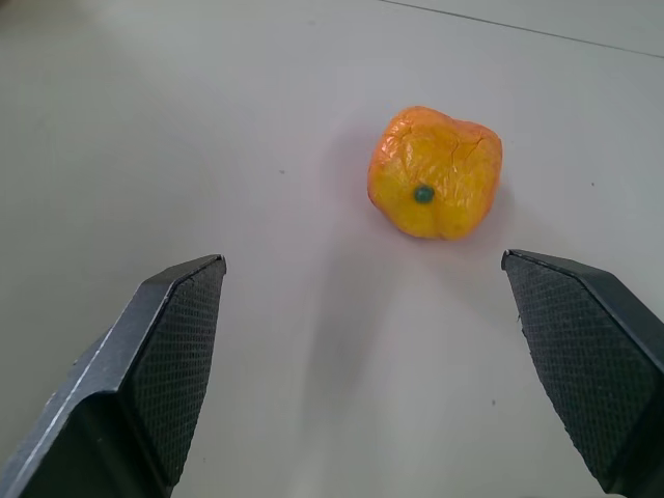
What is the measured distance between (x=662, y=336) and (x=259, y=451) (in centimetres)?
10.4

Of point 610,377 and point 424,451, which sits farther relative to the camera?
point 424,451

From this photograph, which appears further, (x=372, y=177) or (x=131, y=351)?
(x=372, y=177)

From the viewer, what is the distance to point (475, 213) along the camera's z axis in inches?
6.55

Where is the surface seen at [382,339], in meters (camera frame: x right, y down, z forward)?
(0.020, 0.033, 0.149)

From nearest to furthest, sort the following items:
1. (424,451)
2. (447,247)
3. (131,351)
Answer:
(131,351), (424,451), (447,247)

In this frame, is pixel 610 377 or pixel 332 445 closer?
pixel 610 377

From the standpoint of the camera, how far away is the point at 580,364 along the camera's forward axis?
7.2 cm

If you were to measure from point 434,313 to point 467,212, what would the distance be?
0.043 meters

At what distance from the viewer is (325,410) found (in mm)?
132

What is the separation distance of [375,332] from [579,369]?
8.3cm

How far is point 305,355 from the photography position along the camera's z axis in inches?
5.62

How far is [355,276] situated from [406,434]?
0.201 feet

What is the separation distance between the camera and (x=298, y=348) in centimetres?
14.4

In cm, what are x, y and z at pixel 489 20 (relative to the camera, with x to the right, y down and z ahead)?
(12.3, -17.3, 30.7)

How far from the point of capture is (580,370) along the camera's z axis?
7.2 centimetres

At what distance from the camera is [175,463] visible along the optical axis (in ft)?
0.224

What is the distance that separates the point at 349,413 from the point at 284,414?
2.1 centimetres

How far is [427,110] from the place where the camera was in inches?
6.90

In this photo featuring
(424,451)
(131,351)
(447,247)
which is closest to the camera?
(131,351)

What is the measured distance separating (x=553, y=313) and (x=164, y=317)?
7.3 cm

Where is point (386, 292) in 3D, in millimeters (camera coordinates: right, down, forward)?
(24, 17, 161)

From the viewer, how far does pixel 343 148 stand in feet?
0.675
